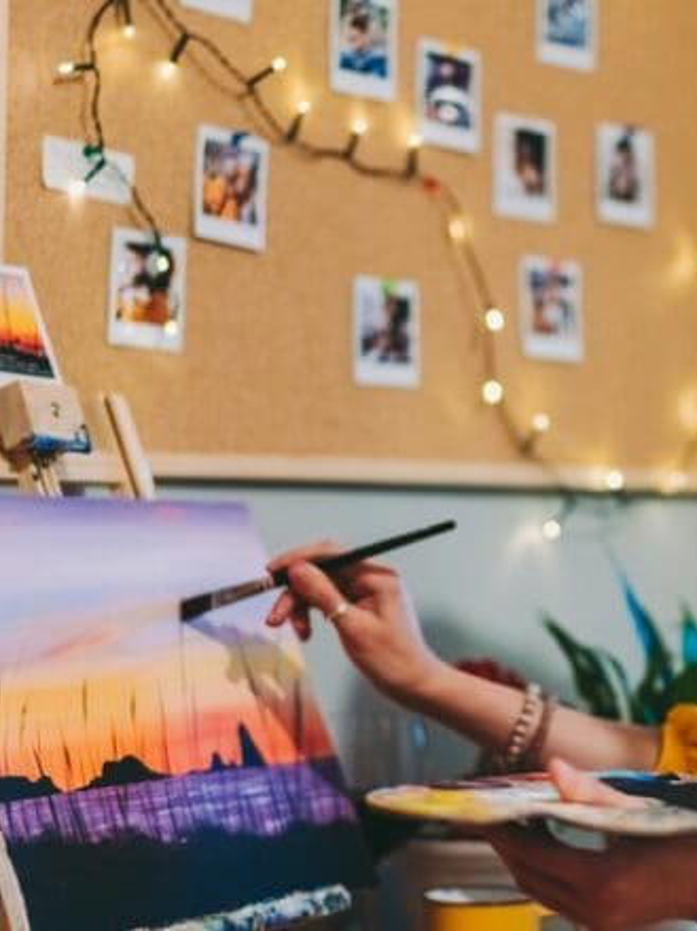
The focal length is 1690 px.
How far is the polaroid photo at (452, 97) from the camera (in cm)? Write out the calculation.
Edges: (449, 45), (448, 149)
Real size ≈ 12.2 cm
Size in the image = √((449 − 448)² + (149 − 45)²) = 104 px
Depth = focal length × real size / size in the image = 1690 × 12.2 / 104 = 198.2 cm
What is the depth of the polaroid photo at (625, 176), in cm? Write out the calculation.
Edges: (626, 124), (626, 227)
Real size ≈ 13.4 cm
Size in the image = 227 − 124 = 103 px
Depth = focal length × real size / size in the image = 1690 × 13.4 / 103 = 219.9 cm
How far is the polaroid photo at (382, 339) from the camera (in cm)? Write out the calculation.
Edges: (387, 278), (387, 387)
Real size ≈ 12.3 cm
Size in the image = 387 − 278 = 109 px
Depth = focal length × real size / size in the image = 1690 × 12.3 / 109 = 190.7 cm
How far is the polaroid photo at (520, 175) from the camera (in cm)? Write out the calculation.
Edges: (524, 117), (524, 220)
Real size ≈ 12.6 cm
Size in the image = 220 − 117 = 103 px
Depth = focal length × real size / size in the image = 1690 × 12.6 / 103 = 206.7 cm
